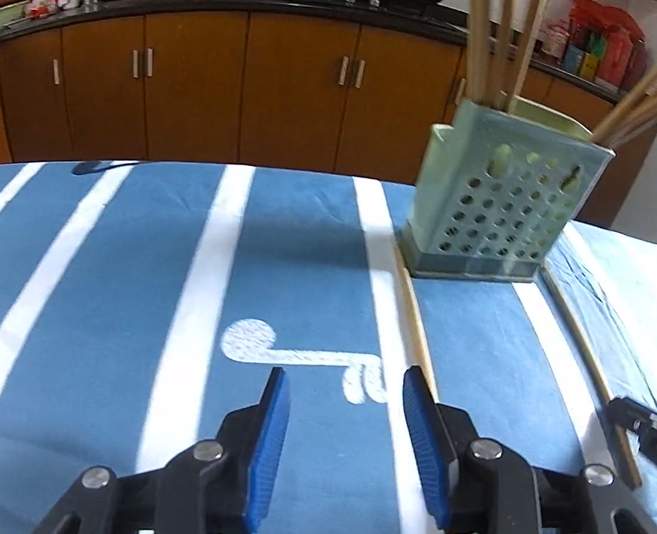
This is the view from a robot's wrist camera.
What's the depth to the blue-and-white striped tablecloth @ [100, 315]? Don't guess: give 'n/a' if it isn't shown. The blue-and-white striped tablecloth @ [100, 315] sits about 22.2 centimetres away.
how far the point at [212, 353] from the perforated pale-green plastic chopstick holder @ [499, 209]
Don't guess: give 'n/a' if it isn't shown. Approximately 22.0 centimetres.
